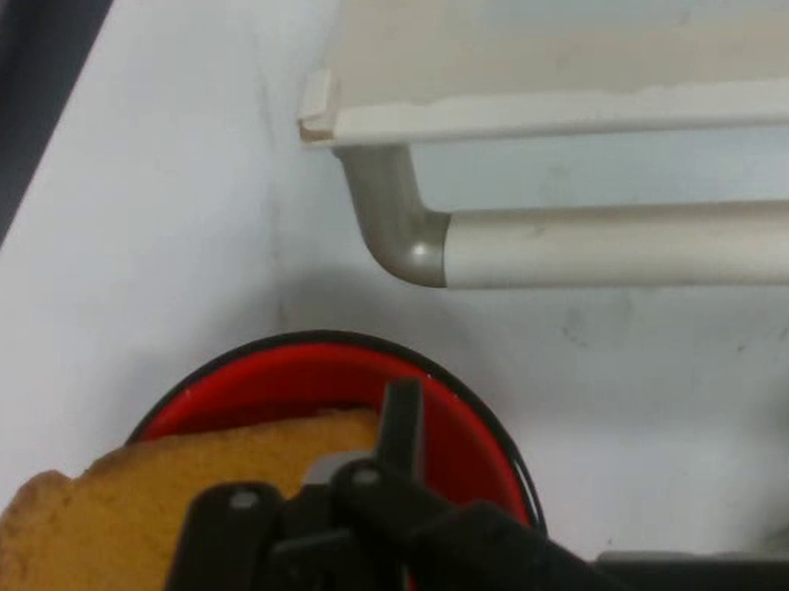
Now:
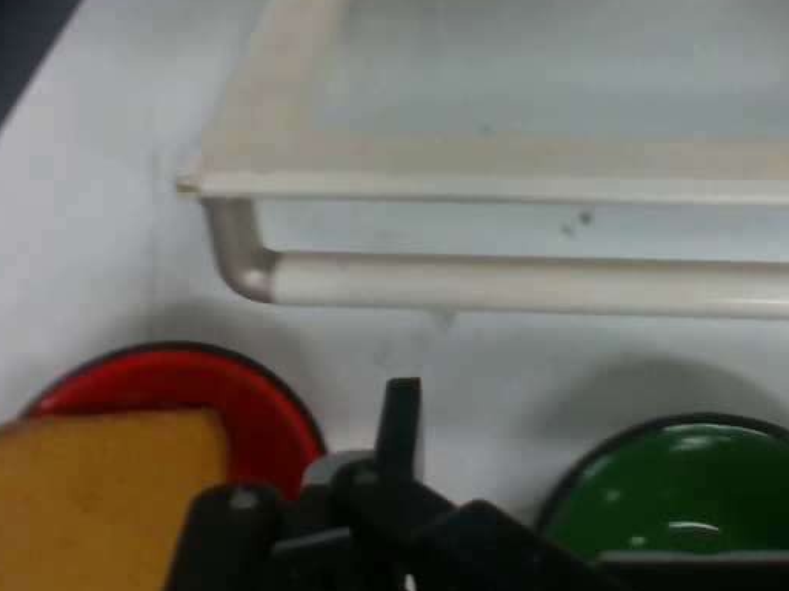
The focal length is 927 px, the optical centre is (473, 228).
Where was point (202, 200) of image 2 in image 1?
[338, 151]
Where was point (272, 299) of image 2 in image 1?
[442, 281]
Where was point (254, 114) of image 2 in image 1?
[398, 19]
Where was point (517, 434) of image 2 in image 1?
[764, 427]
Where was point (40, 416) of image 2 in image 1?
[156, 438]
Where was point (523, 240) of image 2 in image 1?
[749, 166]
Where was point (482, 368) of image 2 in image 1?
[706, 340]
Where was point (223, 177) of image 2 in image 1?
[366, 115]
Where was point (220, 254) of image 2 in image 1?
[368, 225]
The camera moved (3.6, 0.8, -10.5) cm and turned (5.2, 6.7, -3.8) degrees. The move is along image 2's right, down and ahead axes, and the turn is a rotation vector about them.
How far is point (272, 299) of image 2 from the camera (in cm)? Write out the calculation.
In image 1: (442, 281)
Lens distortion: small
Corrected for the turn = (442, 281) rotated by (-5.2, -6.7, 3.8) degrees = (325, 361)
Shift in y = 361 - 299 = 62 px
Pixels from centre = 361 - 228 = 133 px
Depth = (focal length * move down - pixels from centre * move ahead) / shift = (927 * 0.8 - 133 * (-10.5)) / 62 = (741.6 - (-1396.5)) / 62 = 2138.1 / 62 = 34.5 cm
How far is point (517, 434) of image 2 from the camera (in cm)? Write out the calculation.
In image 1: (764, 427)
Lens distortion: small
Corrected for the turn = (764, 427) rotated by (-5.2, -6.7, 3.8) degrees = (638, 525)
Shift in x = 638 - 517 = 121 px
Pixels from centre = 638 - 473 = 165 px
Depth = (focal length * move right - pixels from centre * move ahead) / shift = (927 * 3.6 - 165 * (-10.5)) / 121 = (3337.2 - (-1732.5)) / 121 = 5069.7 / 121 = 41.9 cm
